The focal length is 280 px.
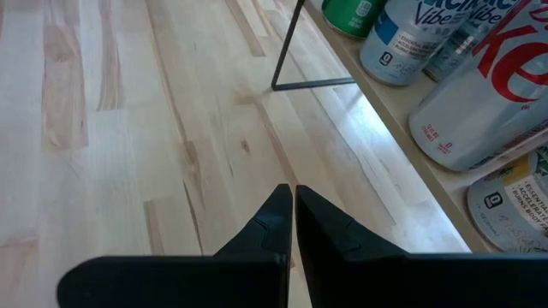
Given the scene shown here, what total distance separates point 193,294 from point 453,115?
7.78 inches

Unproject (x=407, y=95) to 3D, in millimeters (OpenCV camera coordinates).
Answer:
(120, -50, 248)

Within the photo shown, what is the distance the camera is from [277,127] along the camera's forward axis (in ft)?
1.266

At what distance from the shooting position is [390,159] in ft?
1.329

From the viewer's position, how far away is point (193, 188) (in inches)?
12.12

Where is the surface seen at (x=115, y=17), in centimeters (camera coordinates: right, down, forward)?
(-24.5, -20.9, 43.0)

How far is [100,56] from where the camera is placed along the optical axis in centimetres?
38.1

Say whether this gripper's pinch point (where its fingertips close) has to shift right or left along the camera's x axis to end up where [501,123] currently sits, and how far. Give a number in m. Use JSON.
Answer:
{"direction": "right", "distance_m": 0.124}

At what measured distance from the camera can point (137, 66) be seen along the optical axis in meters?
0.386

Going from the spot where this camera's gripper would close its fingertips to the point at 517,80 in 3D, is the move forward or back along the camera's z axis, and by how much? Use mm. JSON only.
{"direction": "forward", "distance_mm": 38}

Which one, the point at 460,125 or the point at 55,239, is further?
the point at 55,239

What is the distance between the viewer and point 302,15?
22.36 inches

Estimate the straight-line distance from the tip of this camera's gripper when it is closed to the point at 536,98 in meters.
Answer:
0.141

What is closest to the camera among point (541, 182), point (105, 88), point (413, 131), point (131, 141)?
point (541, 182)

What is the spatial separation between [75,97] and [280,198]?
0.352 meters

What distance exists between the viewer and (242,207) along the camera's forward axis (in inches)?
12.19

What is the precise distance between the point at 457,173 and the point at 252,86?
0.294 metres

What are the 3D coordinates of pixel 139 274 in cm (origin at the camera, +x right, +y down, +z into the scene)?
(-1.6, 1.5, 3.4)

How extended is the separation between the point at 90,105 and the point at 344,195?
13.00 inches

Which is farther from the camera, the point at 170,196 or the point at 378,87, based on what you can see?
the point at 170,196

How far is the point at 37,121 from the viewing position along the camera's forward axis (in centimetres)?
30.6

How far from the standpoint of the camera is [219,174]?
0.325 m

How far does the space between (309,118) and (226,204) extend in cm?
18.3

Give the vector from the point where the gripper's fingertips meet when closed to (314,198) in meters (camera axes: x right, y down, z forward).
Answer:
(0.003, -0.003, -0.017)

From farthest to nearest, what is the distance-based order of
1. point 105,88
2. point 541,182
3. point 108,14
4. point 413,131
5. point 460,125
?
1. point 108,14
2. point 105,88
3. point 413,131
4. point 460,125
5. point 541,182

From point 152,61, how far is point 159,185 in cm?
19.9

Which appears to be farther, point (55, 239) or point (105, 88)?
point (105, 88)
